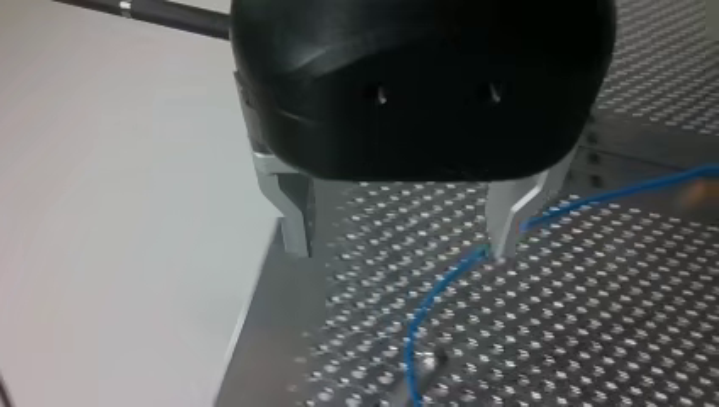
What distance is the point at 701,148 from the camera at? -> ~55.9 centimetres.
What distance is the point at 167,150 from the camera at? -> ~46.7 centimetres.
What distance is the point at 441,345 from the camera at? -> ~39.2 centimetres.
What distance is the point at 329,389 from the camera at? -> ~36.2 centimetres.
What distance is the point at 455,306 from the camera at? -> ~41.2 centimetres.
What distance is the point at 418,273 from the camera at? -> ~42.5 centimetres.
